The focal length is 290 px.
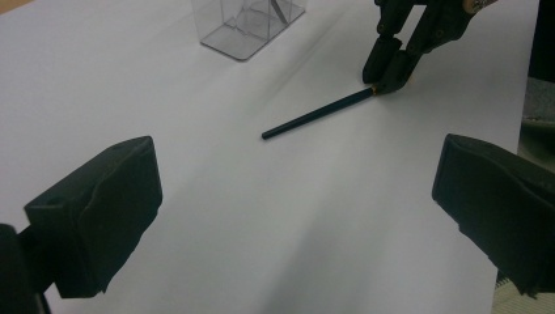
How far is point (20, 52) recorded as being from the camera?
0.269m

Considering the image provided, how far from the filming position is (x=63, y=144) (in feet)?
0.694

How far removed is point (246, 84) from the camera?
0.259m

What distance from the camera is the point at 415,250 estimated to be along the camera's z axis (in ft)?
0.581

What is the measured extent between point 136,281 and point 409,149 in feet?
0.684

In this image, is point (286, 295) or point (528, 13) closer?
point (286, 295)

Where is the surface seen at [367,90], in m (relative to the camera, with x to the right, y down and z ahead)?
(0.080, -0.059, 0.252)

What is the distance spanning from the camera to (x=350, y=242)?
0.179 metres

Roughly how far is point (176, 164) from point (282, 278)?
0.109 m

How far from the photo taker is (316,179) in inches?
8.04

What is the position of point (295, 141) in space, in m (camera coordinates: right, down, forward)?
(0.014, -0.012, 0.223)

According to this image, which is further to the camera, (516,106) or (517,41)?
(517,41)

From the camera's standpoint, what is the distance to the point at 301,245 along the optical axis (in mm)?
176

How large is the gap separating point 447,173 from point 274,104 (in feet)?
0.591

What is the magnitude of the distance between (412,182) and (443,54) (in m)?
0.175

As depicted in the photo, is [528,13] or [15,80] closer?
[15,80]

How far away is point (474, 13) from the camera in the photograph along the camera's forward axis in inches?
8.02
